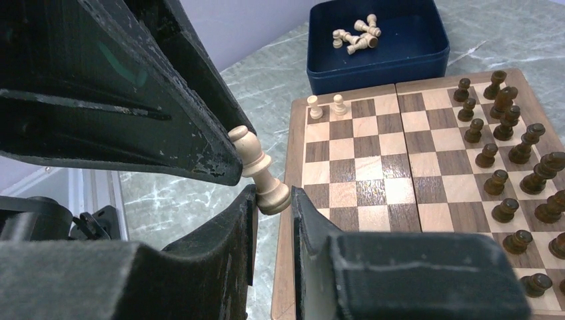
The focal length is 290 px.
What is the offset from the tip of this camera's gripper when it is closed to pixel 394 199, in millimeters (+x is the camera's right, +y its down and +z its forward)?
(116, 24, 149)

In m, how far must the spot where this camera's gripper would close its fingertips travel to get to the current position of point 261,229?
0.213

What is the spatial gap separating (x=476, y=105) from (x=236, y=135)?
32.8cm

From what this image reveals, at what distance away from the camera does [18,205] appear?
0.898 feet

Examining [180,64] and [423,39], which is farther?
[423,39]

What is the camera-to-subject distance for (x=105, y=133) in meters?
0.103

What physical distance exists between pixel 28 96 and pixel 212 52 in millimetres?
496

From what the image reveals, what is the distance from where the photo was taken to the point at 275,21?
0.566 meters

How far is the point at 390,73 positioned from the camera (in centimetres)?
37.6

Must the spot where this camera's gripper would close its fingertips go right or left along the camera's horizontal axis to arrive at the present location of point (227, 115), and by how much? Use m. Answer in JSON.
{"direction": "left", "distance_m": 0.021}

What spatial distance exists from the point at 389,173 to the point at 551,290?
0.158 metres

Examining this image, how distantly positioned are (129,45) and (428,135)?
12.59 inches

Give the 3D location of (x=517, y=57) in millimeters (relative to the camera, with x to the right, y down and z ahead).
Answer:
(311, -137, 387)

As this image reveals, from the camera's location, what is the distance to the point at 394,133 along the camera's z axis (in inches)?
13.51

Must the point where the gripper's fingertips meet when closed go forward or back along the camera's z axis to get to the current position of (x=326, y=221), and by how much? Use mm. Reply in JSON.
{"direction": "back", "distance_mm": 52}

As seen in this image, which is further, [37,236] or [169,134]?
[37,236]

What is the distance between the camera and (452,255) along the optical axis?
1.28 inches

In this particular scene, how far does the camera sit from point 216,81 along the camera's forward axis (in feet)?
0.399

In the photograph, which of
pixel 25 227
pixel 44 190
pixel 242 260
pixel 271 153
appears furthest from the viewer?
pixel 44 190

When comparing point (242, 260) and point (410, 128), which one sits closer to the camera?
point (242, 260)

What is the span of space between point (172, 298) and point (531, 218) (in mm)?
316

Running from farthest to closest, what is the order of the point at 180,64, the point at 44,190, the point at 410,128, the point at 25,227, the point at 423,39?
the point at 44,190 → the point at 423,39 → the point at 410,128 → the point at 25,227 → the point at 180,64

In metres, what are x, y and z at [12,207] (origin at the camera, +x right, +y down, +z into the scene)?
(-0.259, 0.045, 0.270)

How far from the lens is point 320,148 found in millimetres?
361

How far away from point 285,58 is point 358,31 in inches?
5.35

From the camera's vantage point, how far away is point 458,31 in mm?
445

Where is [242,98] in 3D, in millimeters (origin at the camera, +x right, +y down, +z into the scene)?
(-78, -104, 498)
